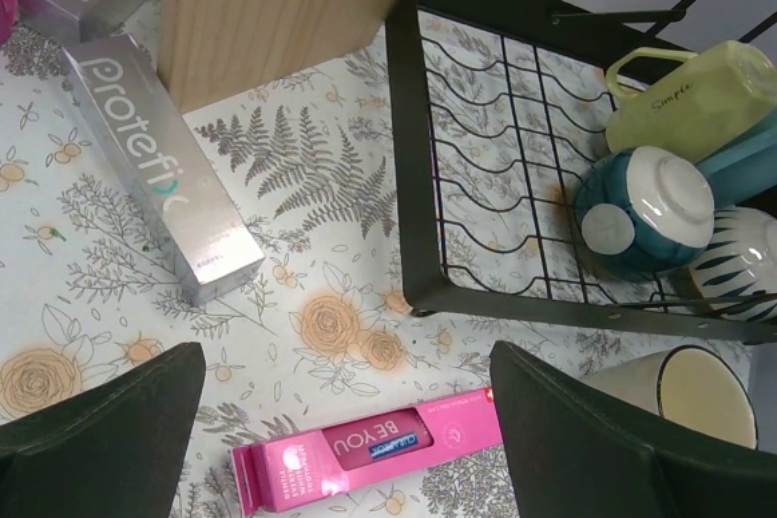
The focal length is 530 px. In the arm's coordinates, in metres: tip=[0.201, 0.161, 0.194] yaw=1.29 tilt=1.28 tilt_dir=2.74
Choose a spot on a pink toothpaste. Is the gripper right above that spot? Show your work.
Pink toothpaste: pixel (369, 451)
Going straight down, the gripper lands at: (237, 430)
Error right in the image ≈ 0.072 m
Error up in the image ≈ -0.012 m
Image right, in the arm's axes = (cos(yaw), sin(yaw)) = (cos(1.29), sin(1.29)) = (0.277, 0.961)
Image up, in the arm's axes = (-sin(yaw), cos(yaw)) = (-0.961, 0.277)
Move = error right × image right + error up × image up = 0.072 × (0.277, 0.961) + (-0.012) × (-0.961, 0.277) = (0.031, 0.066) m
Target = tip + move = (0.201, 0.161) + (0.031, 0.066) = (0.232, 0.227) m
Distance to move = √(0.031² + 0.066²) = 0.073 m
Lined up (within 0.02 m)? 0.073 ≥ 0.02, so no
